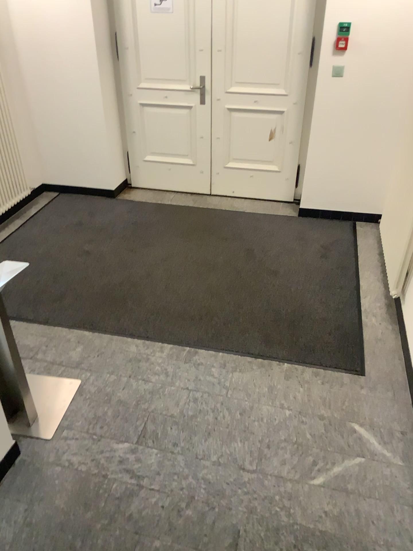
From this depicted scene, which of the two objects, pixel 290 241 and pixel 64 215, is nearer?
pixel 290 241

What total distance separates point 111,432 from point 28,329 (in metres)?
1.08

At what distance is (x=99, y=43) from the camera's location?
403 centimetres

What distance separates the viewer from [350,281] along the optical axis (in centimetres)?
347

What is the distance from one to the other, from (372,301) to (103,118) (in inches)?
116

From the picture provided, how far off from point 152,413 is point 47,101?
3.24 meters

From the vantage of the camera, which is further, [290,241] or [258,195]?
[258,195]

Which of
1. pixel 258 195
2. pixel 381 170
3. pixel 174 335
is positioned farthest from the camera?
pixel 258 195

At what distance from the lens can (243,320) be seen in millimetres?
3090

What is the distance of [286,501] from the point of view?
2.02 m

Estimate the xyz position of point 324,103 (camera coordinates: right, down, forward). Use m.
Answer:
(0.98, -1.36, 3.75)

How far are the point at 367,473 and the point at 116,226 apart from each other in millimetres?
2966

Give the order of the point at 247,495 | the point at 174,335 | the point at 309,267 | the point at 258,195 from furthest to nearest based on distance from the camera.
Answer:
the point at 258,195 → the point at 309,267 → the point at 174,335 → the point at 247,495

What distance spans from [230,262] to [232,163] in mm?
1292

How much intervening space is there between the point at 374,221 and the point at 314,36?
1.68 m

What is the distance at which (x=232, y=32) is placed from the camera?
154 inches

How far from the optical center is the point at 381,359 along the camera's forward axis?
2.77 meters

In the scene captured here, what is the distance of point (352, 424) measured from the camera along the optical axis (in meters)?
2.38

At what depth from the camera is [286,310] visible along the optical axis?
10.4 ft

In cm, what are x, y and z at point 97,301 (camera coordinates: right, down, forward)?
(-78, 23, 326)

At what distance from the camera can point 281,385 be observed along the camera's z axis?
2604mm

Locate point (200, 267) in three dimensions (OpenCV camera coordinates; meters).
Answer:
(-0.04, -0.02, 3.65)

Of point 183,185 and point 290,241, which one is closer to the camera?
point 290,241
